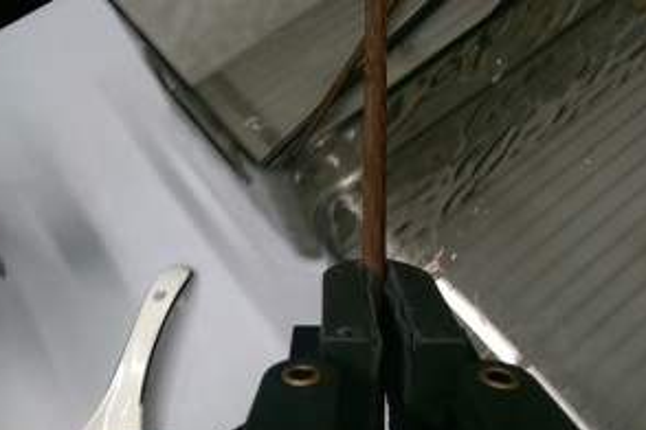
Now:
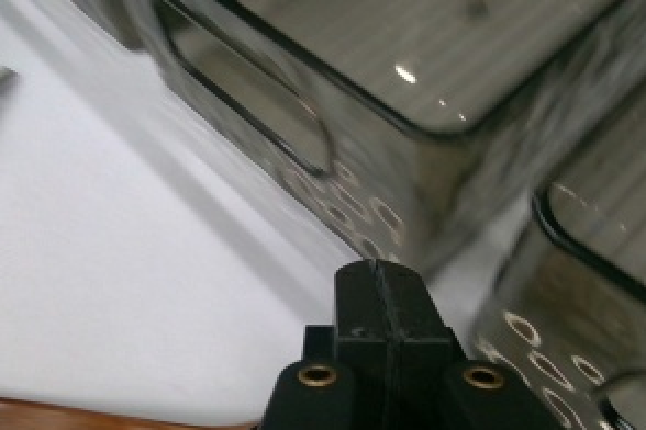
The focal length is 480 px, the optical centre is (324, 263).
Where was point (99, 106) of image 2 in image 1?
[278, 323]
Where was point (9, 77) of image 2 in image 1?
[191, 278]
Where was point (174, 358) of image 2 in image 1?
out of view
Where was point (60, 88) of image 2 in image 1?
[238, 295]
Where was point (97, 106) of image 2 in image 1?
[276, 323]
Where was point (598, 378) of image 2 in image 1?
out of view
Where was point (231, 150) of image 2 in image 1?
hidden
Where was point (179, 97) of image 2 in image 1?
hidden
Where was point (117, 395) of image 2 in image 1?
out of view
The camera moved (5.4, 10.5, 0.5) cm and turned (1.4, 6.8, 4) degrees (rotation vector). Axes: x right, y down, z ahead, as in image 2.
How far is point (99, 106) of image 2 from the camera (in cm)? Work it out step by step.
Match in image 1: (278, 323)
Lens distortion: small
Corrected for the turn = (278, 323) rotated by (-1.4, -6.8, -4) degrees = (224, 341)
Parallax in y = 341 - 106 = 235 px
Pixels from centre = 341 - 263 = 78 px
Depth = (focal length × move down - pixels from centre × move ahead) / parallax = (480 × 10.5 - 78 × 0.5) / 235 = (5040 - 39) / 235 = 5001 / 235 = 21.3 cm
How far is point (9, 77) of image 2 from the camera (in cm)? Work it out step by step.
Match in image 1: (191, 278)
Lens distortion: small
Corrected for the turn = (191, 278) rotated by (-1.4, -6.8, -4) degrees = (129, 302)
Parallax in y = 302 - 77 = 225 px
Pixels from centre = 302 - 263 = 39 px
Depth = (focal length × move down - pixels from centre × move ahead) / parallax = (480 × 10.5 - 39 × 0.5) / 225 = (5040 - 19.5) / 225 = 5020.5 / 225 = 22.3 cm
